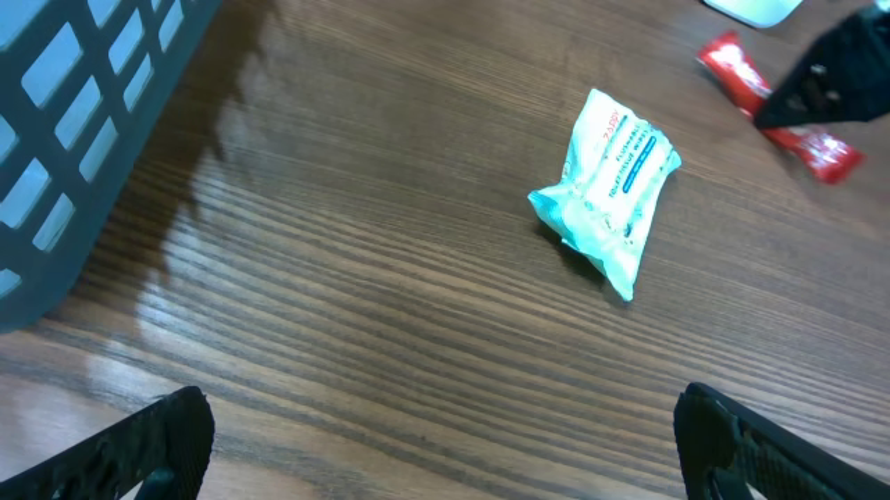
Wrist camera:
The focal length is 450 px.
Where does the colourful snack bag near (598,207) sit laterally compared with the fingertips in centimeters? 8.7 right
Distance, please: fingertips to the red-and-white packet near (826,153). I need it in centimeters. 42.5
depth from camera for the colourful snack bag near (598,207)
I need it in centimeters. 25.8
